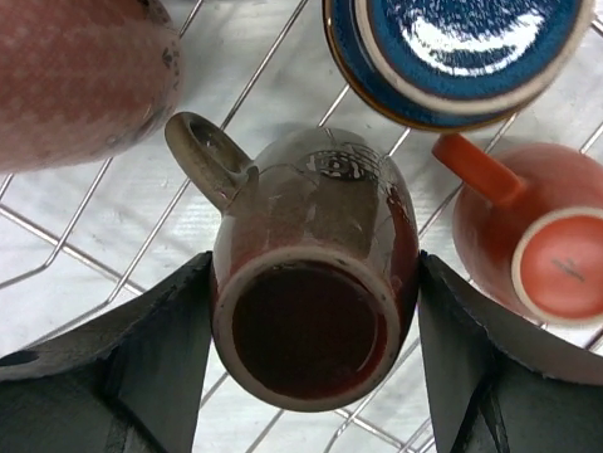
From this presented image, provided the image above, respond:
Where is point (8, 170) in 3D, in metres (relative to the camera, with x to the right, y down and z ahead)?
(-0.074, -0.014, 0.130)

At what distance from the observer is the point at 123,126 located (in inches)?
5.97

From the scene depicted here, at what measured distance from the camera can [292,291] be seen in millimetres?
113

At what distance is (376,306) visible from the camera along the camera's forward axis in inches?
4.35

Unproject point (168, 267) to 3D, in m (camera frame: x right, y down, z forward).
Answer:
(-0.062, 0.019, 0.238)

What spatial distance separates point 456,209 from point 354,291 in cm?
9.2

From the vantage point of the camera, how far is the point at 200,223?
22.9cm

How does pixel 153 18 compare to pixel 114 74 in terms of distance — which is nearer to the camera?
pixel 114 74

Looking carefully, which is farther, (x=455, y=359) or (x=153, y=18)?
(x=153, y=18)

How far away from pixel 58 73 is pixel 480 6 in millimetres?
96

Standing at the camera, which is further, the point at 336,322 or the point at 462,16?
the point at 336,322

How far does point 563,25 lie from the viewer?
0.307 feet

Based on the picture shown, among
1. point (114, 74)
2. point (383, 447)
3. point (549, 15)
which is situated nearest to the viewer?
point (549, 15)

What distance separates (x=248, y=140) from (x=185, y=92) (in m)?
0.033

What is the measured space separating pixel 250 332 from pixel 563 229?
9.2 cm

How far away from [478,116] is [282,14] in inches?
4.64

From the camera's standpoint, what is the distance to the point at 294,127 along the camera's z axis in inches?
8.27

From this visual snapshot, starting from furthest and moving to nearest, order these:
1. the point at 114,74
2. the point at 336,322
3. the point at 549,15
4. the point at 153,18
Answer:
1. the point at 153,18
2. the point at 114,74
3. the point at 336,322
4. the point at 549,15

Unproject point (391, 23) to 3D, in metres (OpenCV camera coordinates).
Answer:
(0.018, -0.041, 0.097)

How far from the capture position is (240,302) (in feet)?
0.371

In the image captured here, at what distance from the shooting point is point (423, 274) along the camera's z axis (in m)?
0.130

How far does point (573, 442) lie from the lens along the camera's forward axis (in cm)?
5.4
